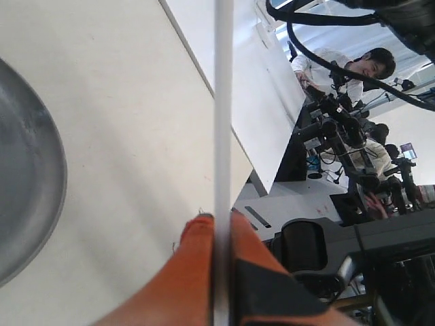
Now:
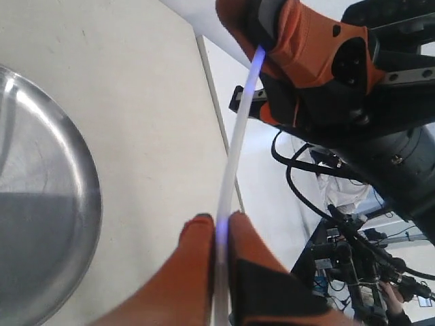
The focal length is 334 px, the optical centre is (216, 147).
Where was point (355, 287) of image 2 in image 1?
[345, 156]
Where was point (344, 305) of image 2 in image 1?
[338, 175]
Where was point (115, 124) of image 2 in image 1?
[44, 43]
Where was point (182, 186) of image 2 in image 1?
[148, 98]
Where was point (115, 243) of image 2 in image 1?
[89, 169]
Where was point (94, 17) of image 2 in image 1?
out of view
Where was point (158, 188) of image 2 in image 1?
[122, 105]
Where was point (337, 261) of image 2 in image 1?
[325, 138]
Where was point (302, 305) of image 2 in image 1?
on the gripper
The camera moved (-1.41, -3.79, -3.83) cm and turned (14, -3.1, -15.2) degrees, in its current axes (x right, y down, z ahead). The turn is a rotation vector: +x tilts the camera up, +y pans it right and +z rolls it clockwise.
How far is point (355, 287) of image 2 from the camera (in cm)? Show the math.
Same point in image 1: (345, 156)
Lens distortion: small
Without the rotation = (345, 156) rotated by (-14, 3.1, 15.2) degrees = (355, 280)
Disparity in y = 280 − 287 = -7 px, too small to triangulate
Depth by eye ≈ 132.1 cm
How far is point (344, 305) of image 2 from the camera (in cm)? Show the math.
Same point in image 1: (338, 175)
Lens distortion: small
Without the rotation = (338, 175) rotated by (-14, 3.1, 15.2) degrees = (343, 299)
Disparity in y = 299 − 305 = -6 px, too small to triangulate
Depth by eye ≈ 151.9 cm
